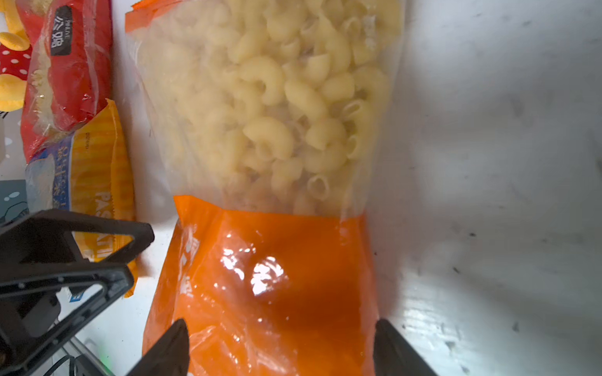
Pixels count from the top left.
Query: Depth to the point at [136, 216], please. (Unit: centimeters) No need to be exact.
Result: ~28 centimeters
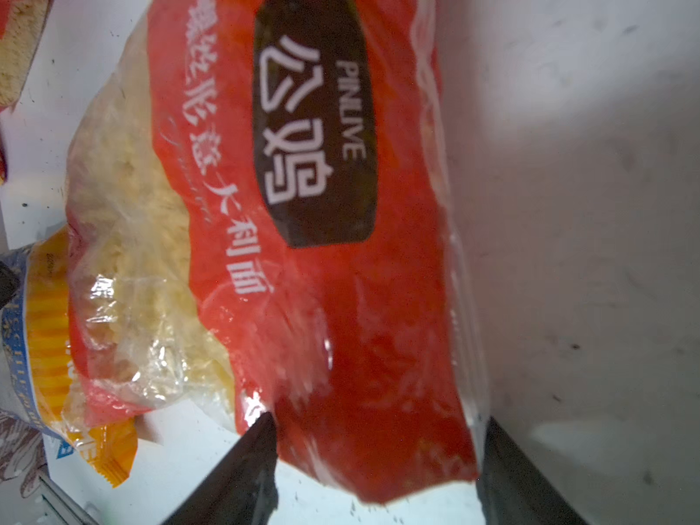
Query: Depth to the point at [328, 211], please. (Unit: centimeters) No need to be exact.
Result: ~7 centimeters
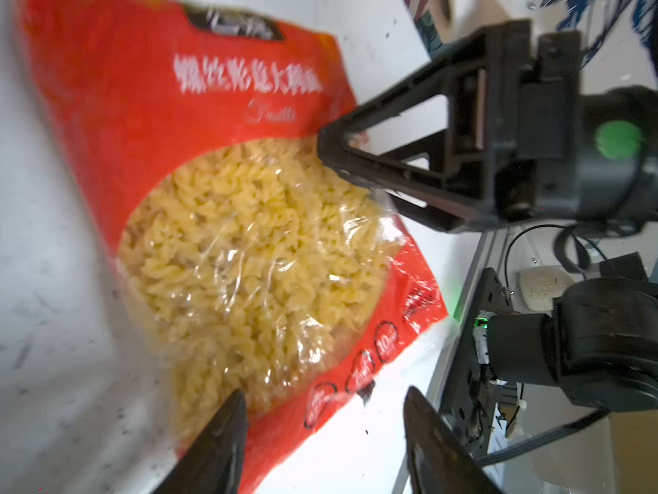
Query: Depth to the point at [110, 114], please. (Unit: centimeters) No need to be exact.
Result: ~10 centimeters
